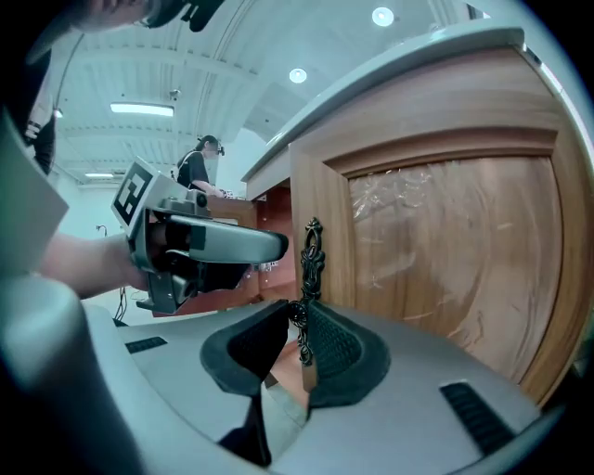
> Is the surface at 185,224 or is the surface at 266,151 the farther one from the camera?
The surface at 266,151
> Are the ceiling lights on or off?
The ceiling lights are on.
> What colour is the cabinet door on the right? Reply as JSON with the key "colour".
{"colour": "brown"}
> What's the range from the camera to the person at 196,166? Give it in cm.
Roughly 87.4 cm
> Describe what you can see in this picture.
Your gripper's dark jaws are at the ornate handle of a wooden cabinet door, with another gripper device on the left and a person in dark clothing in the background of a bright white room.
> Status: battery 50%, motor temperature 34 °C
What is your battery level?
My battery level is 50%.
> From where this photo was taken, how far away is the surface at 187,147? Give it in cm.
Roughly 263.5 cm
